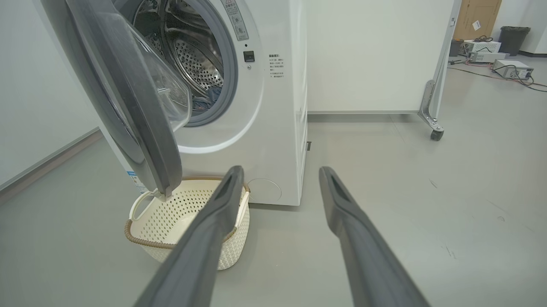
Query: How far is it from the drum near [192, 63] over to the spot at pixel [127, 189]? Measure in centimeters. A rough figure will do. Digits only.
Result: 53
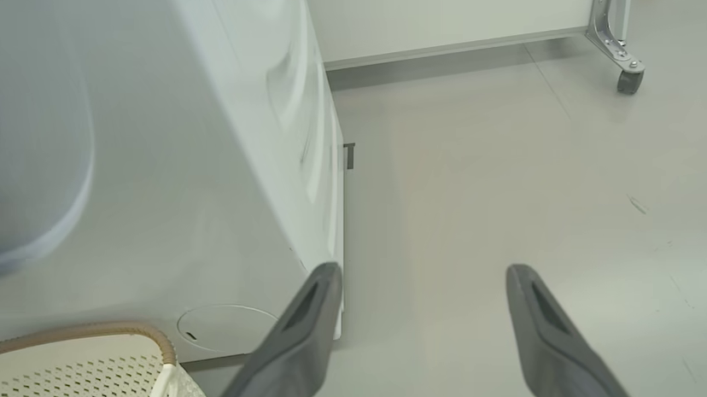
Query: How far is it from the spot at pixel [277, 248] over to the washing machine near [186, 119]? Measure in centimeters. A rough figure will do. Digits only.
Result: 13
